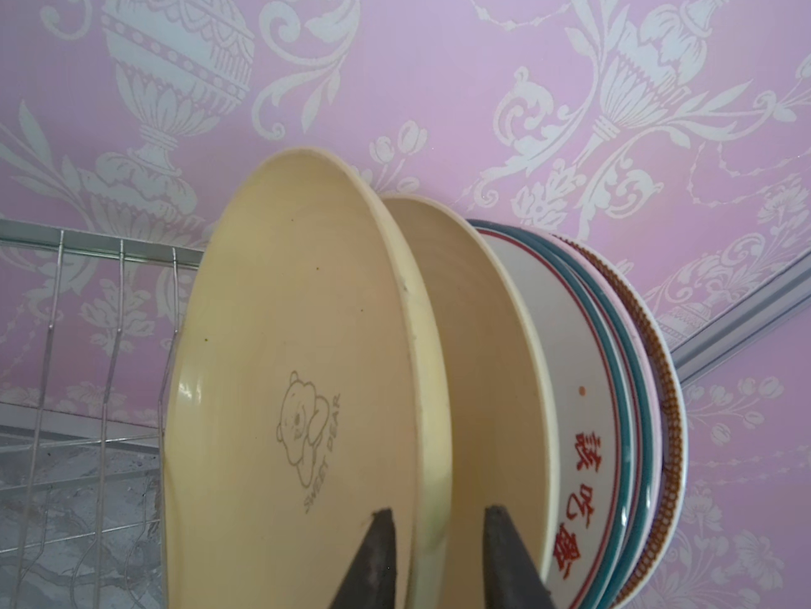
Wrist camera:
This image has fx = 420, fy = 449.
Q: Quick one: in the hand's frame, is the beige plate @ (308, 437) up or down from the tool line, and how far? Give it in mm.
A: Shift 38 mm down.
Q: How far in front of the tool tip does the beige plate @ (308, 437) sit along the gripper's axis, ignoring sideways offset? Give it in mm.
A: I'd say 66 mm.
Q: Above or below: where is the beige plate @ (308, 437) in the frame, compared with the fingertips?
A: In the frame, the beige plate @ (308, 437) is above the fingertips.
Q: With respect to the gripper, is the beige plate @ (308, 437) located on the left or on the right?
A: From what I can see, left.
